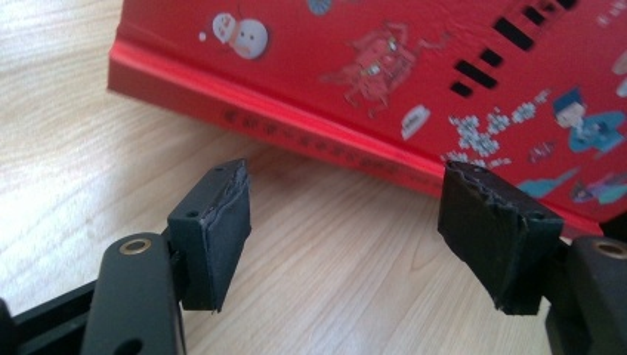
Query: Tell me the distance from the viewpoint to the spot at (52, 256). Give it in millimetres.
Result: ~108 mm
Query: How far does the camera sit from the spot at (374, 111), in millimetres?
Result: ~123 mm
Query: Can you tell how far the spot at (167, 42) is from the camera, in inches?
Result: ~3.4 in
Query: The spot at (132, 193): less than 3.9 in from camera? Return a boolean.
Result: False
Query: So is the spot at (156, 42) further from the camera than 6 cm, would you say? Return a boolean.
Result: True
